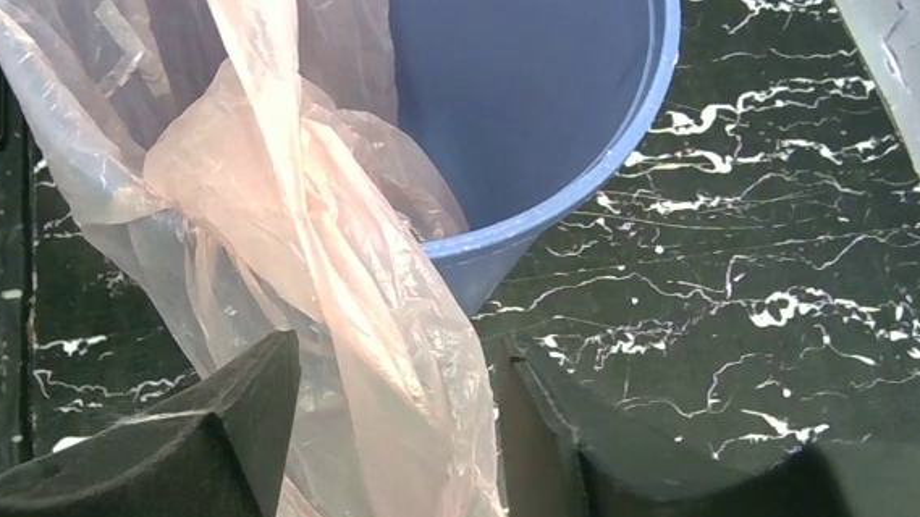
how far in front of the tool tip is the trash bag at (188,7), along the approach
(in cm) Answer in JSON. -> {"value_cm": 21.7}
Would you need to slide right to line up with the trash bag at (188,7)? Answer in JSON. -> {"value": false}
